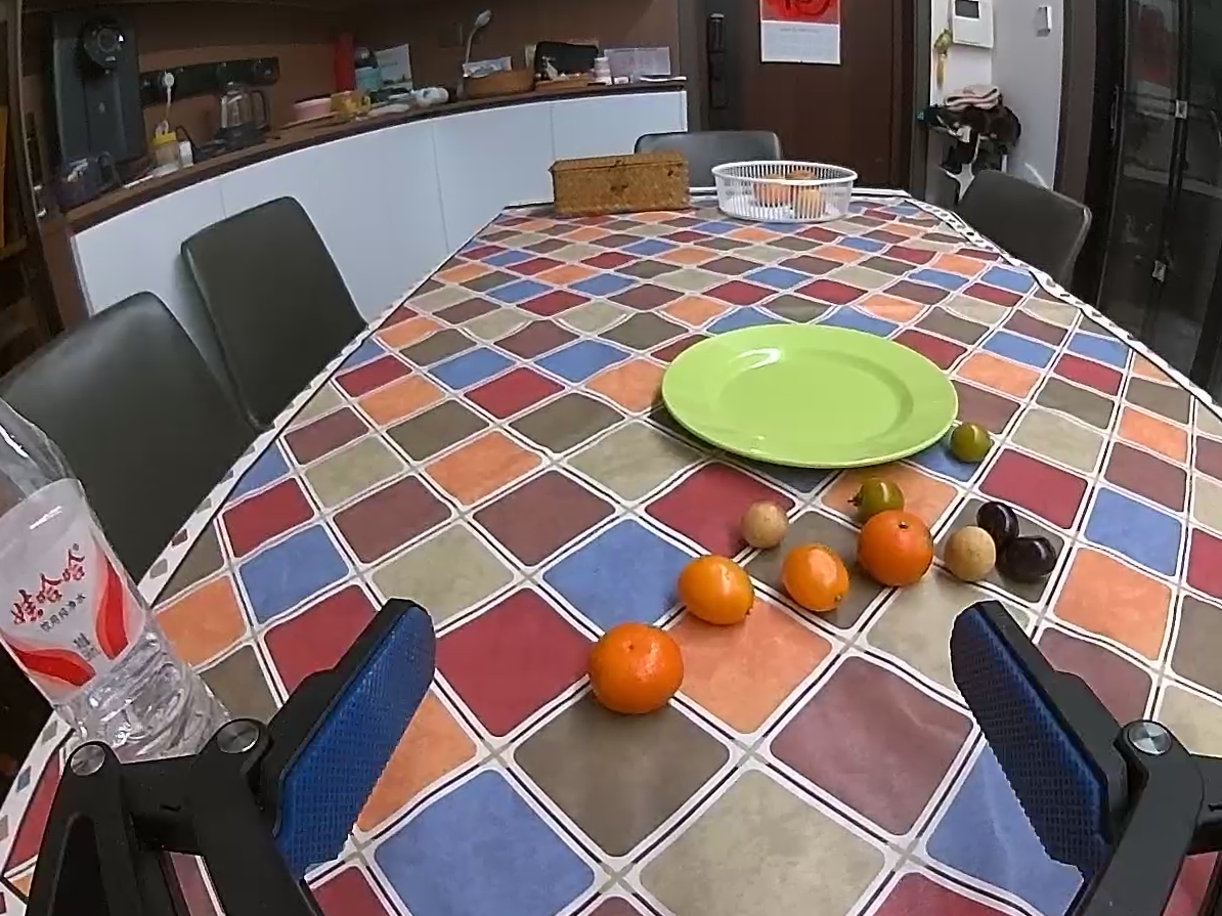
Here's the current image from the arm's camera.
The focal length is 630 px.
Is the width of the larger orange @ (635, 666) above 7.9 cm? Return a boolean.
False

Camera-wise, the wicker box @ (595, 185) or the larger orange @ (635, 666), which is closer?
The larger orange

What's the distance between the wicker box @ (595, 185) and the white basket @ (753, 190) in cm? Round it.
~30 cm

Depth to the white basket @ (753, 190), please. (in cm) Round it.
~98 cm

